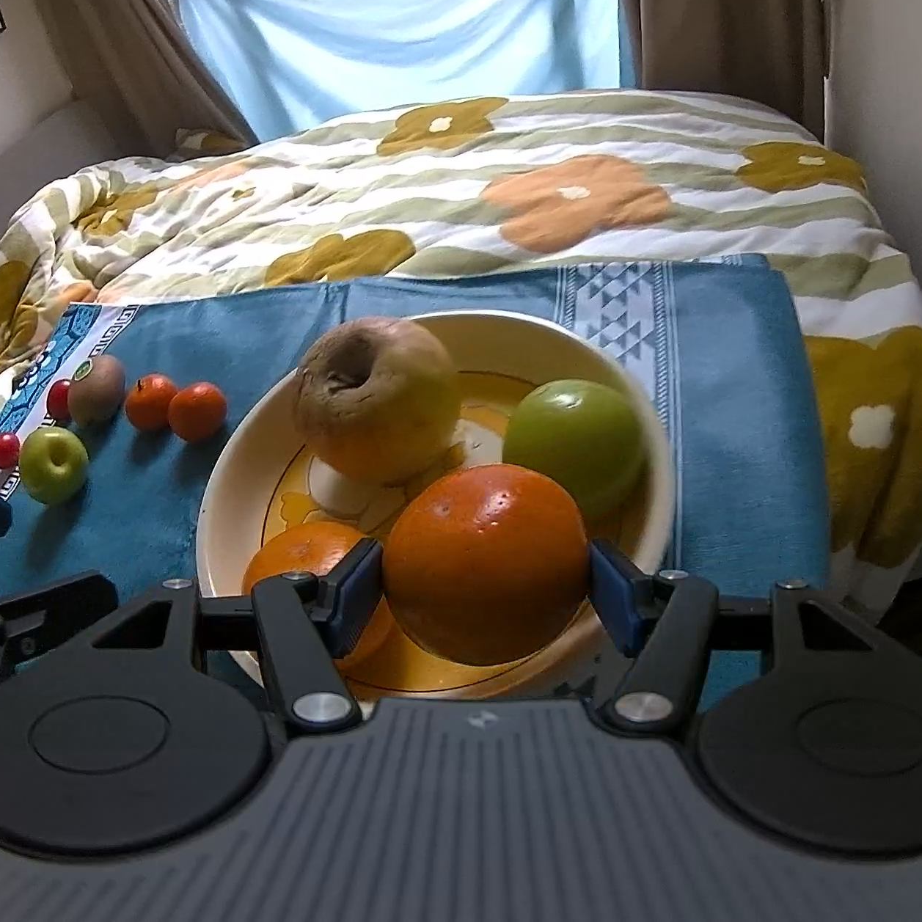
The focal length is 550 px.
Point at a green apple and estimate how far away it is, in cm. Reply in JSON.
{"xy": [576, 430], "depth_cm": 19.4}
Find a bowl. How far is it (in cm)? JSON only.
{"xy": [267, 476], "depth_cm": 25.6}
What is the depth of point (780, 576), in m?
0.181
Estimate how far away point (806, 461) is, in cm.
21.0
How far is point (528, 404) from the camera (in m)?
0.211
